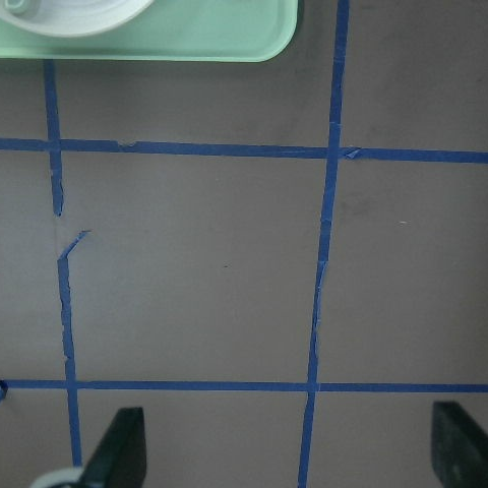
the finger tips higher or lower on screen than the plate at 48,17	Lower
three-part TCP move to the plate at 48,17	Left: 17.5 centimeters, up: 21.6 centimeters, forward: 23.7 centimeters
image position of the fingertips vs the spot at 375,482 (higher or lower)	Higher
